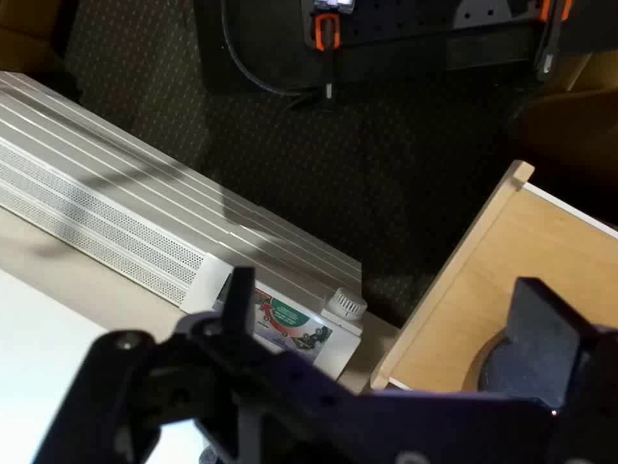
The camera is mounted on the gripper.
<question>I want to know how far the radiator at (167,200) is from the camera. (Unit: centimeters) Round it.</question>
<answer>About 93 centimeters</answer>
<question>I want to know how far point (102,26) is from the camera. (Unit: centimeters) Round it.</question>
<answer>About 135 centimeters</answer>
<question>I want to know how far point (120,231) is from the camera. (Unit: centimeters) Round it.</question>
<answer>About 82 centimeters</answer>
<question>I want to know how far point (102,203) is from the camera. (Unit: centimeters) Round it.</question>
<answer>About 81 centimeters</answer>
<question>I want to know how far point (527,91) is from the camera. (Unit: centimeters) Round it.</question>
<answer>About 126 centimeters</answer>
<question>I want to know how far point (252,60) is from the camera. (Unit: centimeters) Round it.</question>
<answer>About 60 centimeters</answer>
